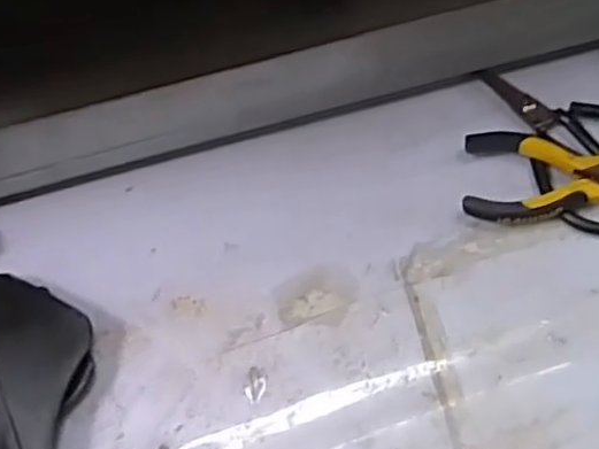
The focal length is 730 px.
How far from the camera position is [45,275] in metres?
0.556

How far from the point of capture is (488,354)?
1.534 feet

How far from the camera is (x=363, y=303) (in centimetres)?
50.4

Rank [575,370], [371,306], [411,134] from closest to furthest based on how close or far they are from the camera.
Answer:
1. [575,370]
2. [371,306]
3. [411,134]

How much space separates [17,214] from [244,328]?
0.675 ft

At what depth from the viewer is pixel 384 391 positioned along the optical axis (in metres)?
0.472

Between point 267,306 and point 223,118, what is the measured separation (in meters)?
0.140

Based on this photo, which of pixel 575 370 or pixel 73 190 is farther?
pixel 73 190

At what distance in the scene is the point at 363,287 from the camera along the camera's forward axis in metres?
0.510

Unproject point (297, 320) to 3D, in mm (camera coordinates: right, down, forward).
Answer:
(0, 68, 508)

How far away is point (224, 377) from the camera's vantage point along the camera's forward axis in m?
0.498

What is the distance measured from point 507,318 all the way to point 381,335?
0.286 ft

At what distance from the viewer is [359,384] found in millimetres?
478

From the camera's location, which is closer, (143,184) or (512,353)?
(512,353)

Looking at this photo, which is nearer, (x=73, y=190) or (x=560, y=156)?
(x=560, y=156)

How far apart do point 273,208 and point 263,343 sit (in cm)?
10.6

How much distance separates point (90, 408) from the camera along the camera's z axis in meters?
0.505

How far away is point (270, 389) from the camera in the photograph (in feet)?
1.599

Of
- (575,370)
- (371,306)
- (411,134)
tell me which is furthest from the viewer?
(411,134)

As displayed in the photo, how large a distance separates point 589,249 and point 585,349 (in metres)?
0.073

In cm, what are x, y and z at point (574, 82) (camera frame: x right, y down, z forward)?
(22.8, -11.9, 58.6)

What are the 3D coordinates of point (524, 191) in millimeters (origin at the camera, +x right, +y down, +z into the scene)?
(165, -25, 516)

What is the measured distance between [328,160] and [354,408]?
0.194 meters
